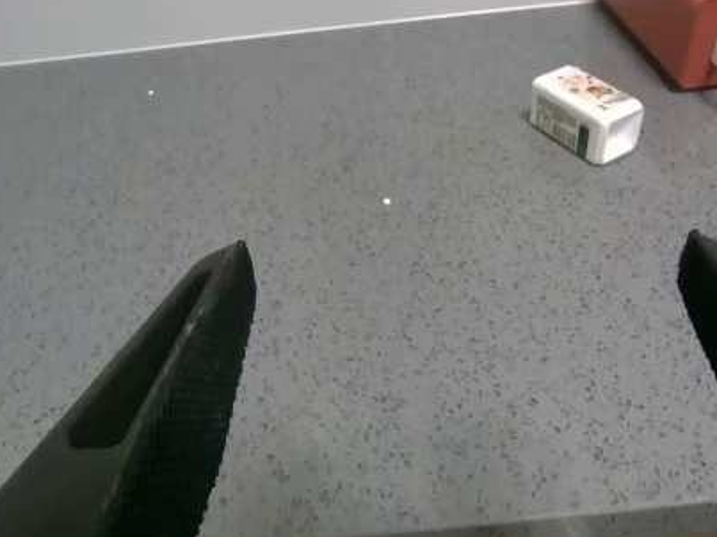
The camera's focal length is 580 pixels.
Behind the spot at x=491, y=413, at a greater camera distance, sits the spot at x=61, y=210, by 0.186 metres.
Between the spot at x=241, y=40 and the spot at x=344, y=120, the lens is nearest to the spot at x=344, y=120.
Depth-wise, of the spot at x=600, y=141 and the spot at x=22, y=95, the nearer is the spot at x=600, y=141.
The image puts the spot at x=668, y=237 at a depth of 0.351 metres.
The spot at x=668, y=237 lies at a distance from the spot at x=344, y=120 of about 0.287 metres.
